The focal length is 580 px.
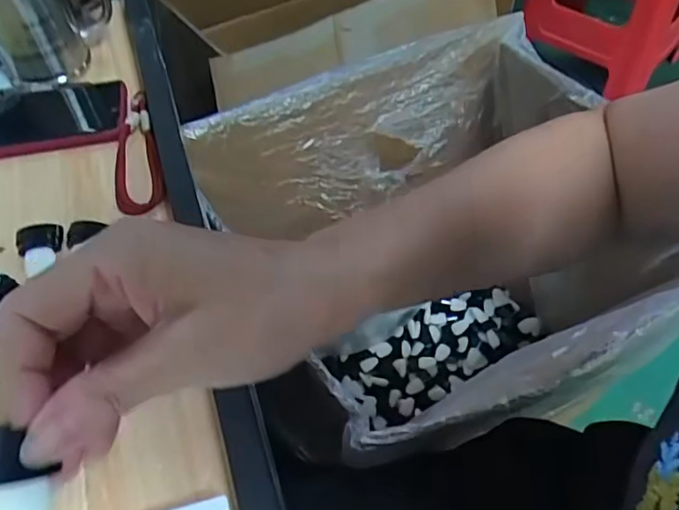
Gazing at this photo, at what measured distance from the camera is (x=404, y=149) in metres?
0.725

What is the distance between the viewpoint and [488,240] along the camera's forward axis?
0.289 meters

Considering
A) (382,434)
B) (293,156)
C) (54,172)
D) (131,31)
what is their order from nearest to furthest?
1. (382,434)
2. (54,172)
3. (131,31)
4. (293,156)

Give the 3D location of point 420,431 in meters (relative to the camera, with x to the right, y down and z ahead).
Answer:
(0.058, 0.125, 0.413)

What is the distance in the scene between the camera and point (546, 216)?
11.70 inches

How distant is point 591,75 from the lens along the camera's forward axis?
5.180 feet

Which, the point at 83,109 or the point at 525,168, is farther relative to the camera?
the point at 83,109

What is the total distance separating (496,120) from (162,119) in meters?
0.516

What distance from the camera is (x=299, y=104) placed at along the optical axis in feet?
2.115

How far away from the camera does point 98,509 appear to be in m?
0.338

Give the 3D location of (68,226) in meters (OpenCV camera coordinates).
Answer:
(-0.213, -0.022, 0.457)

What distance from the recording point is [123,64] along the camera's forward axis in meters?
0.589

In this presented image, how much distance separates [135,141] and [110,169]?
1.47 inches

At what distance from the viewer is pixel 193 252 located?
0.207 metres

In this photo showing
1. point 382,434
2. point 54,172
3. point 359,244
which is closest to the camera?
point 359,244

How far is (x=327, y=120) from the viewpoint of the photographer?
26.22 inches

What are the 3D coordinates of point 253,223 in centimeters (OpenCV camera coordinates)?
(-10.9, -4.0, 74.3)

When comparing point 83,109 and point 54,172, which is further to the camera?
point 83,109

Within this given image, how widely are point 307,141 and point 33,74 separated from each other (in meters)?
0.284

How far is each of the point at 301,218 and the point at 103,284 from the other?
55.0cm

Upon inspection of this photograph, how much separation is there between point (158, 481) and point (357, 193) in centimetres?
45.8

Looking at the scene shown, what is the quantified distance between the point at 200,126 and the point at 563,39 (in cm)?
126.2
